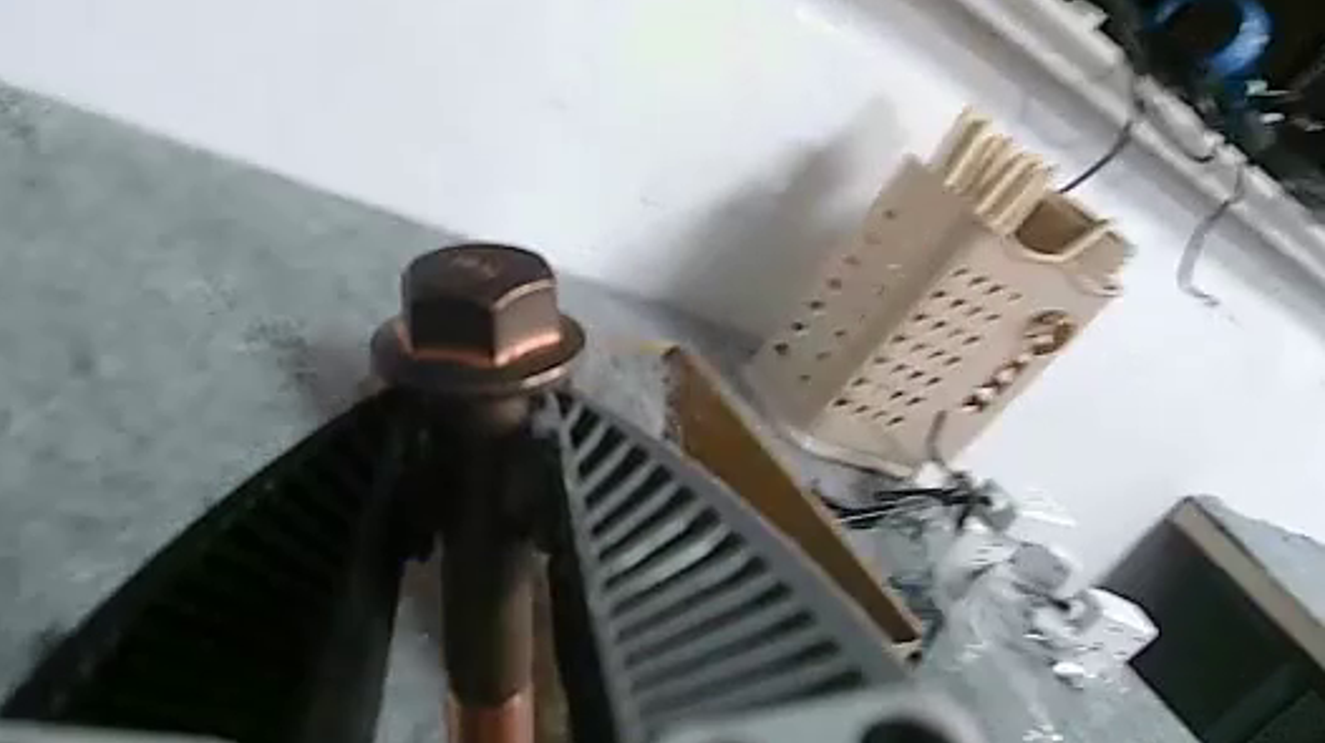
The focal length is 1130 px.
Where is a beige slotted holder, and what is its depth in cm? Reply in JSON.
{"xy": [968, 278], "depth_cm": 60.8}
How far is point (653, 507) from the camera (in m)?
0.11
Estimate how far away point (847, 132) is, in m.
0.66
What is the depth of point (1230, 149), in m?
0.83
